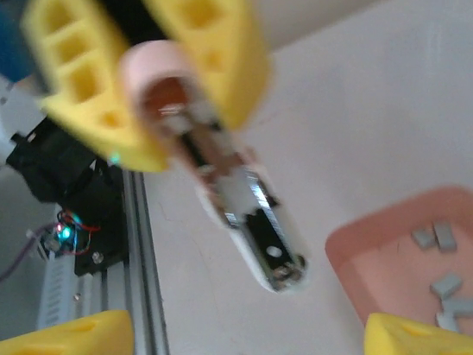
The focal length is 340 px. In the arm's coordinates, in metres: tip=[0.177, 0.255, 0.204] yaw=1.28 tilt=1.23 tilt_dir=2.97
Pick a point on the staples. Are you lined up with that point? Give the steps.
Staples: pixel (444, 286)
Spot straight below the gripper: below the image
Offset right in the image ≈ 0.102 m
Offset up in the image ≈ 0.095 m
Image right, in the arm's axes = (cos(yaw), sin(yaw)) = (cos(1.28), sin(1.28)) = (0.287, 0.958)
Image up, in the arm's axes = (-sin(yaw), cos(yaw)) = (-0.958, 0.287)
Move = offset right * image right + offset up * image up = 0.102 * (0.287, 0.958) + 0.095 * (-0.958, 0.287) = (-0.062, 0.125) m
Goal = tip + move = (0.177, 0.255) + (-0.062, 0.125) = (0.115, 0.380) m
Length of the move = sqrt((-0.062)^2 + 0.125^2) = 0.140 m
Lined up (within 0.02 m)? 0.140 >= 0.02, so no
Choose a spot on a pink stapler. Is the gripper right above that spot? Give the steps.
Pink stapler: pixel (255, 227)
Spot straight below the gripper: below the image
Offset right in the image ≈ -0.001 m
Offset up in the image ≈ 0.047 m
Image right, in the arm's axes = (cos(yaw), sin(yaw)) = (cos(1.28), sin(1.28)) = (0.287, 0.958)
Image up, in the arm's axes = (-sin(yaw), cos(yaw)) = (-0.958, 0.287)
Move = offset right * image right + offset up * image up = -0.001 * (0.287, 0.958) + 0.047 * (-0.958, 0.287) = (-0.045, 0.013) m
Goal = tip + move = (0.177, 0.255) + (-0.045, 0.013) = (0.132, 0.268) m
Length of the move = sqrt((-0.045)^2 + 0.013^2) = 0.047 m
Lined up (within 0.02 m)? 0.047 >= 0.02, so no
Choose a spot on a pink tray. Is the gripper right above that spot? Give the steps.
Pink tray: pixel (374, 250)
Spot straight below the gripper: below the image
Offset right in the image ≈ 0.059 m
Offset up in the image ≈ 0.142 m
Image right, in the arm's axes = (cos(yaw), sin(yaw)) = (cos(1.28), sin(1.28)) = (0.287, 0.958)
Image up, in the arm's axes = (-sin(yaw), cos(yaw)) = (-0.958, 0.287)
Move = offset right * image right + offset up * image up = 0.059 * (0.287, 0.958) + 0.142 * (-0.958, 0.287) = (-0.119, 0.097) m
Goal = tip + move = (0.177, 0.255) + (-0.119, 0.097) = (0.058, 0.352) m
Length of the move = sqrt((-0.119)^2 + 0.097^2) = 0.154 m
Lined up (within 0.02 m)? 0.154 >= 0.02, so no
